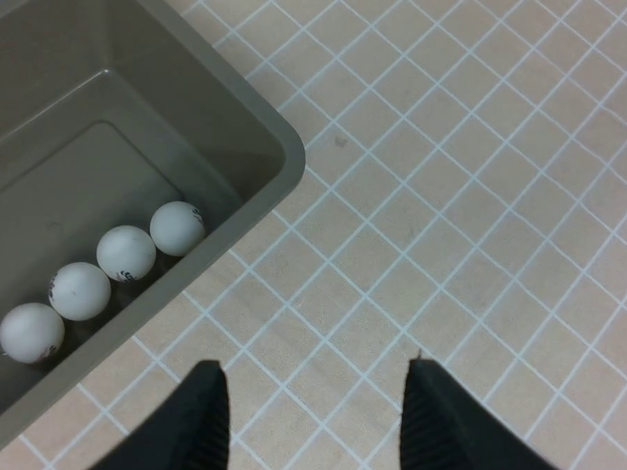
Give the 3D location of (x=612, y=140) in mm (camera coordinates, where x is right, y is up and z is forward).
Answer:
(268, 85, 577)

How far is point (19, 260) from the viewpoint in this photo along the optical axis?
44.9cm

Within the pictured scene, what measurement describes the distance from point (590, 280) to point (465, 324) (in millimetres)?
118

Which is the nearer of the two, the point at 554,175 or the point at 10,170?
the point at 10,170

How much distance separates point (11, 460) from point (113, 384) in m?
0.077

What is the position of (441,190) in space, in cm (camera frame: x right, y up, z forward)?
(10.6, 3.7, 53.1)

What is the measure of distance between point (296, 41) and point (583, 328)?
338mm

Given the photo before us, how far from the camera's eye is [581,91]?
0.590 m

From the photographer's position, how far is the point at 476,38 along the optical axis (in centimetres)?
59.0

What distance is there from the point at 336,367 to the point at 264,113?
191mm

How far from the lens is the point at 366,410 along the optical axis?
1.506 feet

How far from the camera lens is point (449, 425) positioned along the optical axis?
9.0 centimetres

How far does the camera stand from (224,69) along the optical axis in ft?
1.413

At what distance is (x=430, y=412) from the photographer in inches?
3.87

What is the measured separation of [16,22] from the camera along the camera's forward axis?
0.420m

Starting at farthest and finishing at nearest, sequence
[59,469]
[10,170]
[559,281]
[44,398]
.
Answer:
[559,281] > [10,170] > [59,469] > [44,398]

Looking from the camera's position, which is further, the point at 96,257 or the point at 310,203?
the point at 310,203

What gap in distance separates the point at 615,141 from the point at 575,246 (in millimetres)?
116

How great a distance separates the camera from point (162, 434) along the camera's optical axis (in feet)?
0.284

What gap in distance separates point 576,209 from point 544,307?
96mm

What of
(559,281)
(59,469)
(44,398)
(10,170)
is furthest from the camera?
(559,281)

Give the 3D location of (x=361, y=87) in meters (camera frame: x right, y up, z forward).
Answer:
(0.042, 0.128, 0.551)

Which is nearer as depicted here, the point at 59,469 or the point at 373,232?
the point at 59,469
